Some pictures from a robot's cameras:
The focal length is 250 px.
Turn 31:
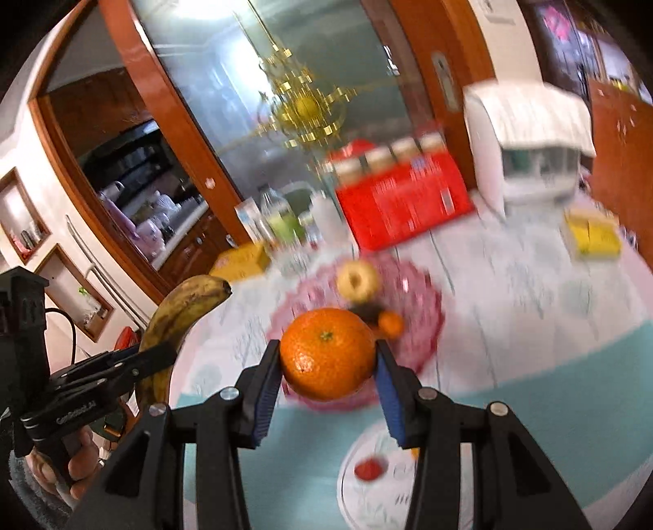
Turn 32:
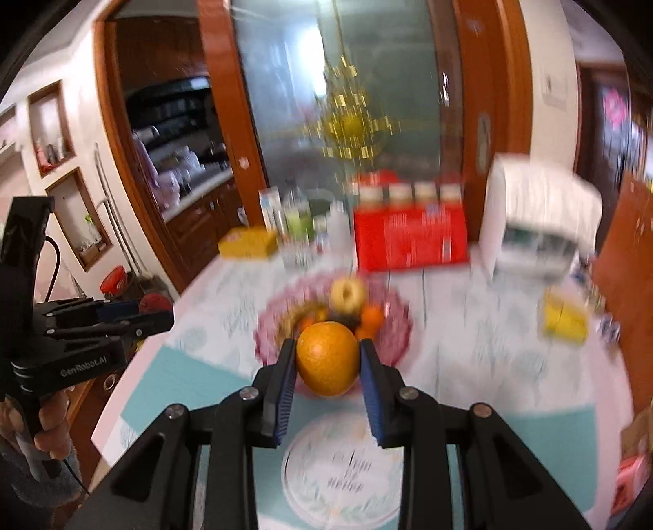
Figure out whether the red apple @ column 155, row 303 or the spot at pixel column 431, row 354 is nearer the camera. The red apple @ column 155, row 303.
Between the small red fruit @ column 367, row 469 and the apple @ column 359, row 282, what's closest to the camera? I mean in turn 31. The small red fruit.
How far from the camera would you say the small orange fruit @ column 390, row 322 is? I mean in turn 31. 14.0 inches.
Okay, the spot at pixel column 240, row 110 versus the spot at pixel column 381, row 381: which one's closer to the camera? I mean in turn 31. The spot at pixel column 381, row 381.
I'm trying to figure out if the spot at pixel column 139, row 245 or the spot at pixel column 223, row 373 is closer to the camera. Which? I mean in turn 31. The spot at pixel column 223, row 373.
